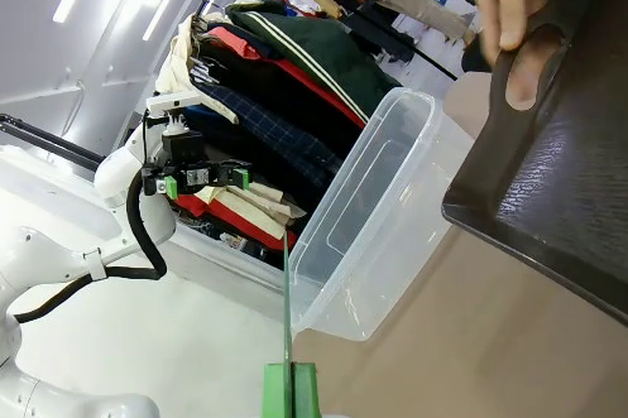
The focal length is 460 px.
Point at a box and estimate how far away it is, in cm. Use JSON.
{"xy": [372, 216], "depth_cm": 48.1}
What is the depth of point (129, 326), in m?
1.854
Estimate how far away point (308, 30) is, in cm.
146.0
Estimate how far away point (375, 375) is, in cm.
53.3
